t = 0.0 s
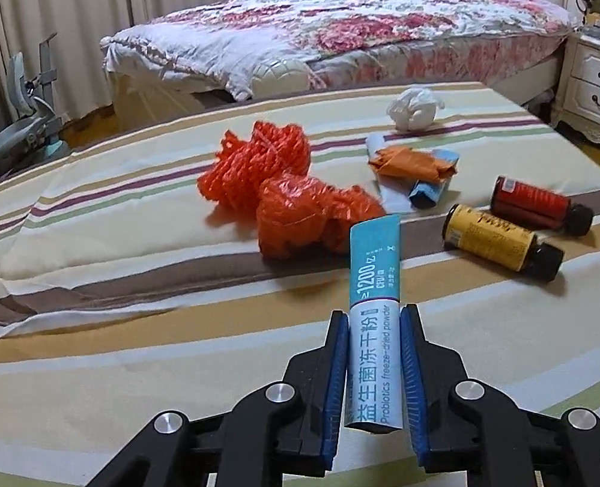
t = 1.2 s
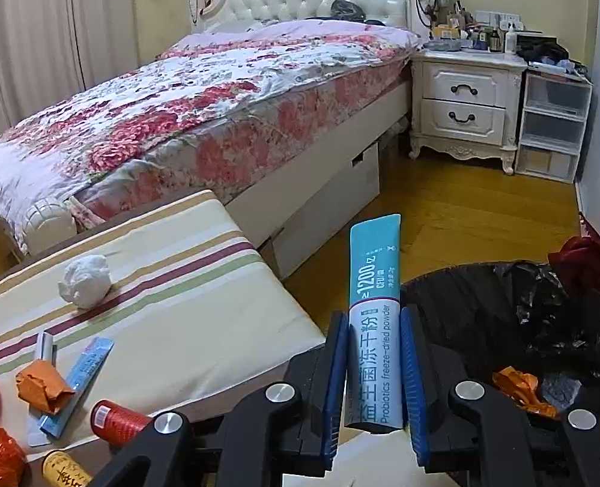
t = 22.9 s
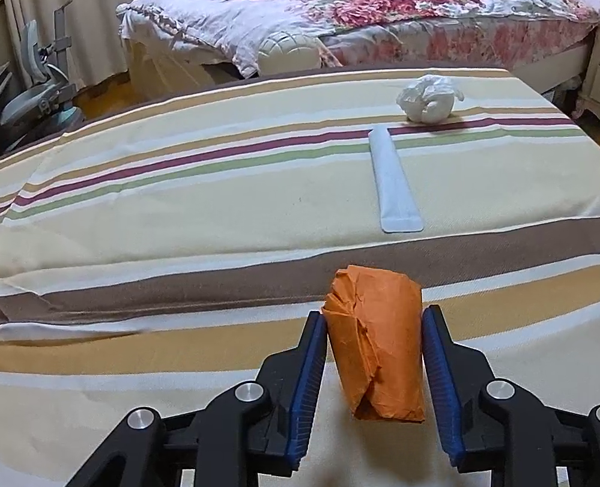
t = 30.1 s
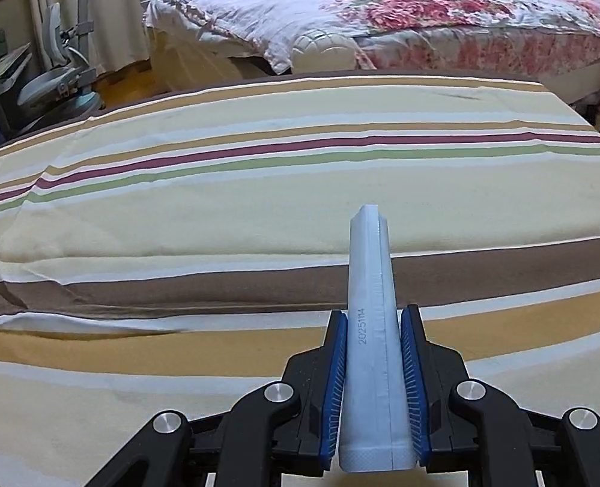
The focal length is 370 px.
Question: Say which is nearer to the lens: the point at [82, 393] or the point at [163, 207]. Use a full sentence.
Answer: Of the point at [82, 393] and the point at [163, 207], nearest the camera position is the point at [82, 393].

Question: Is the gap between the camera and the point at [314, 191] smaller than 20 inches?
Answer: Yes

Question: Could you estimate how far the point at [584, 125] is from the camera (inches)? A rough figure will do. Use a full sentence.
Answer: As far as I can tell, the point at [584, 125] is 10 inches from the camera.

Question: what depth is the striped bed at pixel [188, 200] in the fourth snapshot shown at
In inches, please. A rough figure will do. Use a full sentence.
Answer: The striped bed at pixel [188, 200] in the fourth snapshot shown sits 9 inches from the camera.

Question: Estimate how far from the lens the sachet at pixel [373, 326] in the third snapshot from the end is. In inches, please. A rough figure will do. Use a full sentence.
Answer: Looking through the camera, the sachet at pixel [373, 326] in the third snapshot from the end is about 4 inches away.

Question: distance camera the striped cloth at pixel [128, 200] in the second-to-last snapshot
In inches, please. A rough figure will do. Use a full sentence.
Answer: The z-distance from the camera to the striped cloth at pixel [128, 200] in the second-to-last snapshot is 10 inches.

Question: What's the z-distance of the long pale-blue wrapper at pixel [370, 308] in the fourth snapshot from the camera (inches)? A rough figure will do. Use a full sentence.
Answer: Looking through the camera, the long pale-blue wrapper at pixel [370, 308] in the fourth snapshot is about 5 inches away.

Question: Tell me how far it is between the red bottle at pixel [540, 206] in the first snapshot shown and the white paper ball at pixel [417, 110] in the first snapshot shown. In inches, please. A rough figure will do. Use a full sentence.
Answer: The direct distance between the red bottle at pixel [540, 206] in the first snapshot shown and the white paper ball at pixel [417, 110] in the first snapshot shown works out to 6 inches.

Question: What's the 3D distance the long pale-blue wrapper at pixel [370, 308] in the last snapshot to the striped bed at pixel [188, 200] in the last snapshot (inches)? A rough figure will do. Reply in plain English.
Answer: Straight-line distance, the long pale-blue wrapper at pixel [370, 308] in the last snapshot to the striped bed at pixel [188, 200] in the last snapshot: 6 inches.

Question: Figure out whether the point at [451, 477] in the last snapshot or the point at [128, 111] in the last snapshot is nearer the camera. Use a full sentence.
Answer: When the point at [128, 111] in the last snapshot and the point at [451, 477] in the last snapshot are compared by distance to the camera, the closer is the point at [451, 477] in the last snapshot.

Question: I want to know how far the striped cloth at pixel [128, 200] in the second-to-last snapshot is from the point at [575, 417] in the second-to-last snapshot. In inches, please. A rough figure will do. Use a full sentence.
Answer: As the crow flies, the striped cloth at pixel [128, 200] in the second-to-last snapshot to the point at [575, 417] in the second-to-last snapshot is 11 inches.

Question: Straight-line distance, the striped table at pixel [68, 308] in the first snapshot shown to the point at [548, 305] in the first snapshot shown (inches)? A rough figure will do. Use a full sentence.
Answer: The distance of the striped table at pixel [68, 308] in the first snapshot shown from the point at [548, 305] in the first snapshot shown is about 11 inches.

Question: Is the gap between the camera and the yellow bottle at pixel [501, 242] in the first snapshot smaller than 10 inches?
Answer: Yes

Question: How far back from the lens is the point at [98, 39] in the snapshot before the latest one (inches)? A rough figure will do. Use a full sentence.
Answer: The point at [98, 39] in the snapshot before the latest one is at a depth of 80 inches.

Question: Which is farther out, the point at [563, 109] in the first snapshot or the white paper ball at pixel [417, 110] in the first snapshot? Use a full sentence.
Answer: Depth comparison of the point at [563, 109] in the first snapshot and the white paper ball at pixel [417, 110] in the first snapshot: the farther is the point at [563, 109] in the first snapshot.

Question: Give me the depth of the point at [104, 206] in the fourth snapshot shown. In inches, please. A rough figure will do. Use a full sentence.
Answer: The z-distance from the camera to the point at [104, 206] in the fourth snapshot shown is 10 inches.

